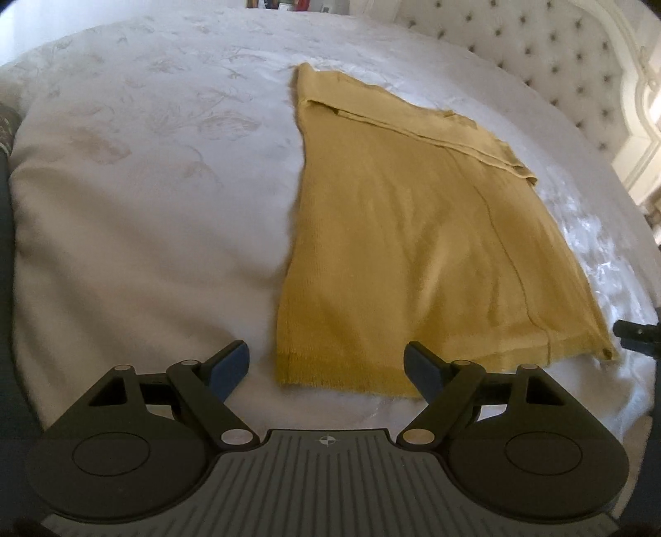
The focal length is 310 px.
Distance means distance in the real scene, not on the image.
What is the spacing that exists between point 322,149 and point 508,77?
1.182 metres

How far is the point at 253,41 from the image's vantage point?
1.422ft

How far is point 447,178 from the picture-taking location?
29.9cm

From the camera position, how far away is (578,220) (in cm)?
42.0

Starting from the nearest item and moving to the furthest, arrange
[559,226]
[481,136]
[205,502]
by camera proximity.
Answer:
[205,502] < [559,226] < [481,136]

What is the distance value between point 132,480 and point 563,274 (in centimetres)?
38.4

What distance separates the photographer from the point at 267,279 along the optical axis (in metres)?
0.167

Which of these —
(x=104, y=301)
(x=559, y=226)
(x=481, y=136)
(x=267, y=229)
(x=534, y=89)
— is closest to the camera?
(x=104, y=301)

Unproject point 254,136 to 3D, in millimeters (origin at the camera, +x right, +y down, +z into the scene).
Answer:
(-64, -123, 241)

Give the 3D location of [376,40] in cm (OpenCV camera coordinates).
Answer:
(16.0, -78.4, 77.8)

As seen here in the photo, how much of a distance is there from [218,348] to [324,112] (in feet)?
0.928

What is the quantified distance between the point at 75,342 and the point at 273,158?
194 mm

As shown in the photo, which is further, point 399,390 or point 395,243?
point 395,243

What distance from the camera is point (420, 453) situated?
54 millimetres

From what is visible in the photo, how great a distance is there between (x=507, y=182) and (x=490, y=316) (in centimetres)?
27.0

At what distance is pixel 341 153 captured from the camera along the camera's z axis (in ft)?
0.861

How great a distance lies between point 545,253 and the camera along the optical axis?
279 mm

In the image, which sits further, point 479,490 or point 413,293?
point 413,293

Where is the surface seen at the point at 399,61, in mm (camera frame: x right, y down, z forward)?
(194, -581, 656)

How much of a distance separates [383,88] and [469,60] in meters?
0.844

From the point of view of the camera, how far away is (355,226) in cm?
21.1

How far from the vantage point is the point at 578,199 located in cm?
49.8

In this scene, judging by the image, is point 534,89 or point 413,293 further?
point 534,89
